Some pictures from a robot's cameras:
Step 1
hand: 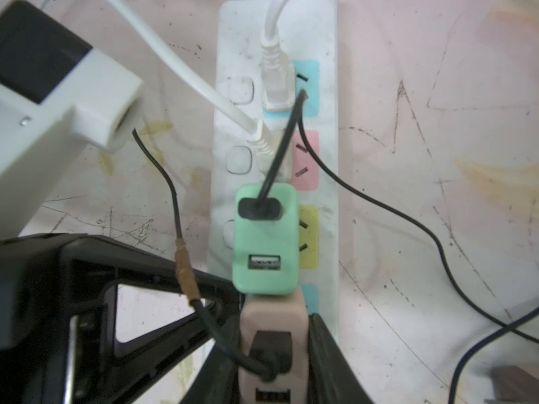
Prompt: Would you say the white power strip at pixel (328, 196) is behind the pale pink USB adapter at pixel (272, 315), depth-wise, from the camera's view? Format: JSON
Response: {"answer": true}

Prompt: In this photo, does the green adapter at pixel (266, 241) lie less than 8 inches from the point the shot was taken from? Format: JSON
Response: {"answer": true}

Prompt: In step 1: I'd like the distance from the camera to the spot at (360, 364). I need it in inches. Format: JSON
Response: {"answer_in": 5.9}

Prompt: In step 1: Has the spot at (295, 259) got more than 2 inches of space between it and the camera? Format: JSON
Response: {"answer": true}

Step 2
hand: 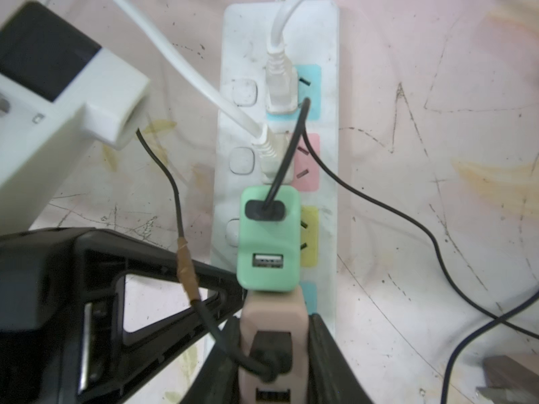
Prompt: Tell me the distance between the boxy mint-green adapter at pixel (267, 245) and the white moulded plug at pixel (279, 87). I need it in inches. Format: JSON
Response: {"answer_in": 3.3}

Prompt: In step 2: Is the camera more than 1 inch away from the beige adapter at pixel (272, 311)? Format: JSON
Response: {"answer": true}

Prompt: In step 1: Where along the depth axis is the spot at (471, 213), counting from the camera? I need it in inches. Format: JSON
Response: {"answer_in": 5.9}

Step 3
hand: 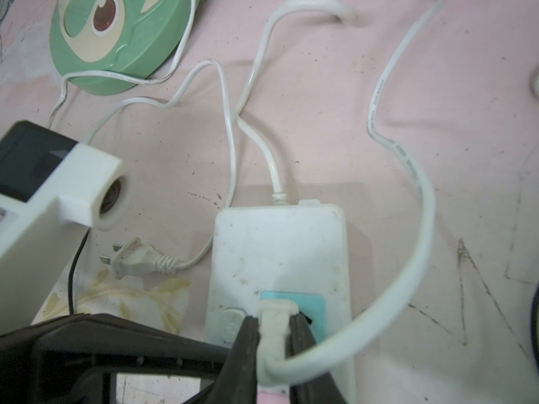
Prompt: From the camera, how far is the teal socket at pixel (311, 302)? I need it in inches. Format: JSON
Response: {"answer_in": 4.4}

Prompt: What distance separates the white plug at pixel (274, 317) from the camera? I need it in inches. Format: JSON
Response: {"answer_in": 3.6}

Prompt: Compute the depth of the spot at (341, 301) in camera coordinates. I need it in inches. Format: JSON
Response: {"answer_in": 4.3}

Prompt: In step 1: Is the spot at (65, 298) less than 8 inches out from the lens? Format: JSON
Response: {"answer": true}

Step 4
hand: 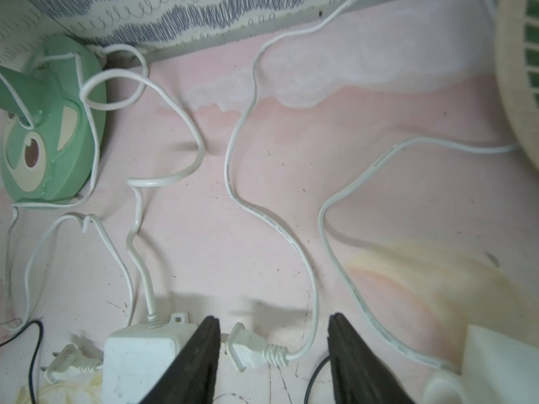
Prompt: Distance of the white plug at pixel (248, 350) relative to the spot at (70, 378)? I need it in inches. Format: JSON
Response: {"answer_in": 8.4}

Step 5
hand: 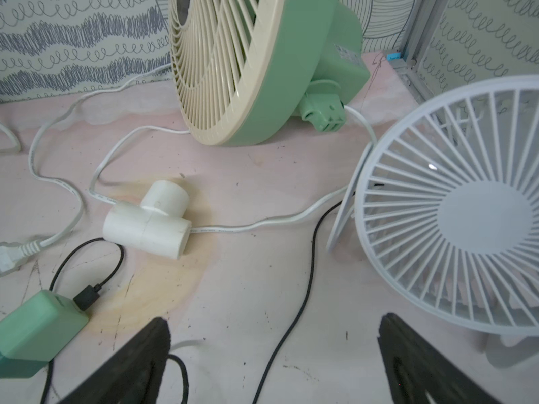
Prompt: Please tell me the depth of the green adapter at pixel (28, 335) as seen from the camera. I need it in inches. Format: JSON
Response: {"answer_in": 6.0}

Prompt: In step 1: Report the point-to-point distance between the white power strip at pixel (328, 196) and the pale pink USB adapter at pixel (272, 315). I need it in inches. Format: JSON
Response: {"answer_in": 3.0}

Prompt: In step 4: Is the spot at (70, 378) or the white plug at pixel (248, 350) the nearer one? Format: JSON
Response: {"answer": "white plug at pixel (248, 350)"}

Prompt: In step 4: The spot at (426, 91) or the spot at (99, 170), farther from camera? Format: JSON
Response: {"answer": "spot at (99, 170)"}

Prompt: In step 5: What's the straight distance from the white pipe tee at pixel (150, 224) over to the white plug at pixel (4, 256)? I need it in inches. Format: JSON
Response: {"answer_in": 6.2}

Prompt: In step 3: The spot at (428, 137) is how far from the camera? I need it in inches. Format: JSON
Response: {"answer_in": 5.6}

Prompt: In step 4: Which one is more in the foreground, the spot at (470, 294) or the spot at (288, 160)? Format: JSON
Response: {"answer": "spot at (470, 294)"}

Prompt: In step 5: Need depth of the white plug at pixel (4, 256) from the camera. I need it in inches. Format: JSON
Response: {"answer_in": 8.5}

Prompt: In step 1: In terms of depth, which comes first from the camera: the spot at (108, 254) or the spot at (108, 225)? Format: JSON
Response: {"answer": "spot at (108, 254)"}

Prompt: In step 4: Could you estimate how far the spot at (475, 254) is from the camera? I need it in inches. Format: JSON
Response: {"answer_in": 5.3}

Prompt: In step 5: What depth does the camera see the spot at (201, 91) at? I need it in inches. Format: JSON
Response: {"answer_in": 7.9}

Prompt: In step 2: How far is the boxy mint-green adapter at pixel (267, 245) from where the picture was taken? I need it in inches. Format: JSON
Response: {"answer_in": 3.4}

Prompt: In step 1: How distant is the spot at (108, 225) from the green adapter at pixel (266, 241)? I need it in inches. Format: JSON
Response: {"answer_in": 6.0}

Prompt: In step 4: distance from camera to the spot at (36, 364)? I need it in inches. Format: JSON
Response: {"answer_in": 10.1}

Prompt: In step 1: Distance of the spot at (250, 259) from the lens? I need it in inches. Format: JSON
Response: {"answer_in": 3.2}

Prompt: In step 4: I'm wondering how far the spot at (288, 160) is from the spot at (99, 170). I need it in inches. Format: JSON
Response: {"answer_in": 9.3}

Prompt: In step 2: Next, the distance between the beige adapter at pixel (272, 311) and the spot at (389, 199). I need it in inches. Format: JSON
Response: {"answer_in": 4.9}

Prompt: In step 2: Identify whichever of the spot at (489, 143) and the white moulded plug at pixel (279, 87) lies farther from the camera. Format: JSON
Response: {"answer": "spot at (489, 143)"}

